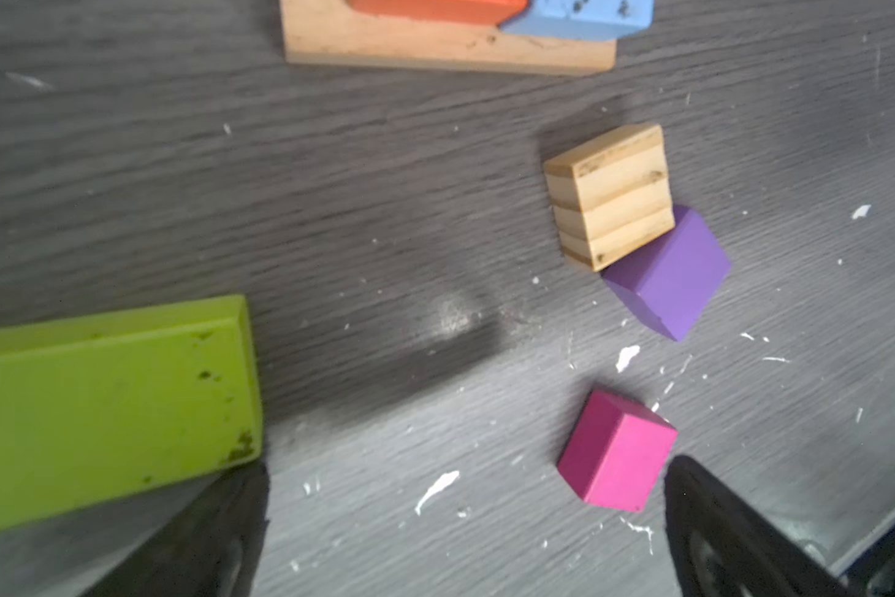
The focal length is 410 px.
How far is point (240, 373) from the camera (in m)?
0.082
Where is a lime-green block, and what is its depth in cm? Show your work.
Position in the image: (19, 424)
Endpoints: (35, 324), (63, 511)
Size in the image = sqrt((63 - 35)**2 + (511 - 324)**2) = 189 px
Actual size ~ 3.3 cm
Depth = focal length * actual size / size in the image = 410 * 3.3 / 189 = 7.2 cm
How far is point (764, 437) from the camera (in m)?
0.191
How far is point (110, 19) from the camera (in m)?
0.074
